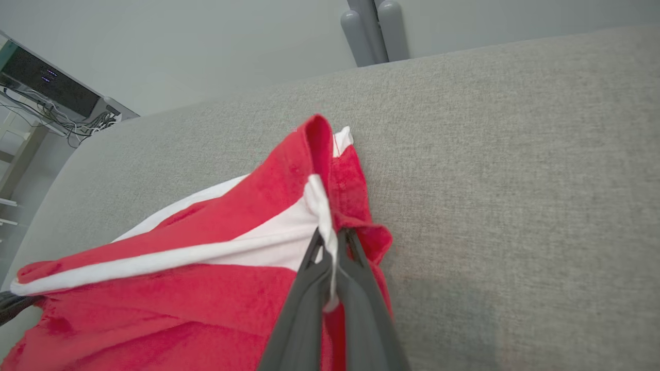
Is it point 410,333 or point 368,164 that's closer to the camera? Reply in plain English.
Point 410,333.
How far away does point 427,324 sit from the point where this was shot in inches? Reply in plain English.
Looks like 4.4 inches.
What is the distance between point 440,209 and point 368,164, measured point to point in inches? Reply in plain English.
Close to 2.1 inches.
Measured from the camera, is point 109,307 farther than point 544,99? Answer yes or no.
Yes
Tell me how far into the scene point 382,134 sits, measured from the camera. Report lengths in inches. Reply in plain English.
Approximately 6.7 inches.
